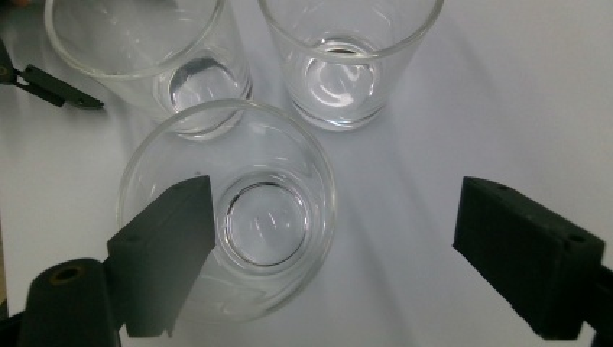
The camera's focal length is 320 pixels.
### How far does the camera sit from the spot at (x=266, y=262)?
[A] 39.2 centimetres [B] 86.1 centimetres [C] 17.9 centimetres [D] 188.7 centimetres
[C]

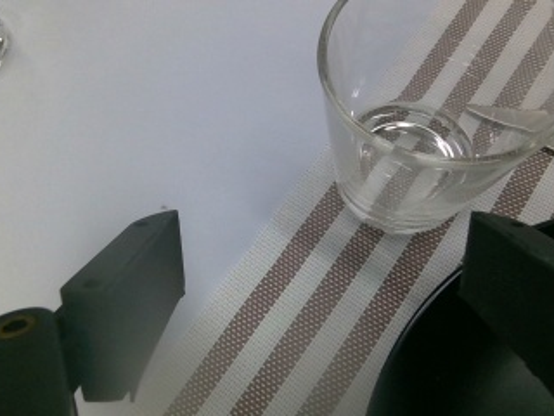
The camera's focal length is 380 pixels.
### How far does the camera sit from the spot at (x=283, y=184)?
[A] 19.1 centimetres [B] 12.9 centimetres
[A]

